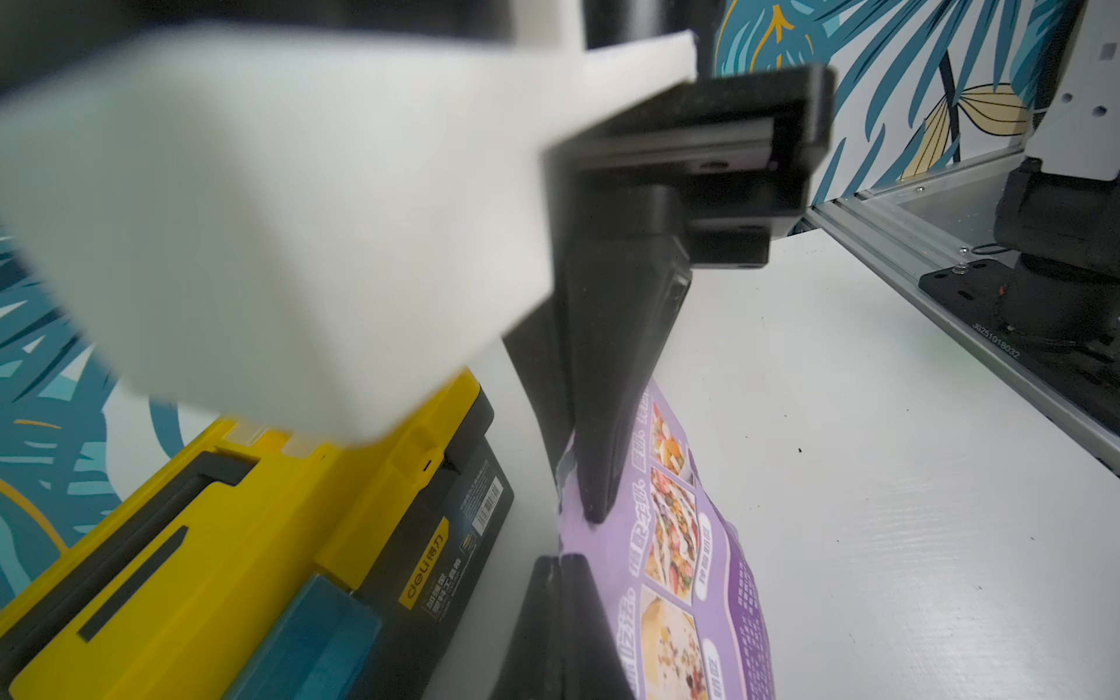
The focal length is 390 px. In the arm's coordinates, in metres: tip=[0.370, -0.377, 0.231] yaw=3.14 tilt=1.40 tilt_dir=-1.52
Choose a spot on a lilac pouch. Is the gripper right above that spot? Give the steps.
Lilac pouch: at (674, 581)
Where the gripper would land: below the image
Offset right in the image ≈ 0.025 m
Offset up in the image ≈ 0.018 m
Image right, in the arm's axes = (cos(yaw), sin(yaw)) = (cos(3.14), sin(3.14)) = (-1.000, 0.002)
Image up, in the arm's axes = (-sin(yaw), cos(yaw)) = (-0.002, -1.000)
Move = offset right * image right + offset up * image up = 0.025 * (-1.000, 0.002) + 0.018 * (-0.002, -1.000) = (-0.025, -0.018) m
New position = tip + move = (0.370, -0.377) + (-0.025, -0.018) = (0.345, -0.395) m
Distance to move = sqrt((-0.025)^2 + (-0.018)^2) = 0.031 m
Lined up (within 0.02 m)? 0.031 >= 0.02, so no
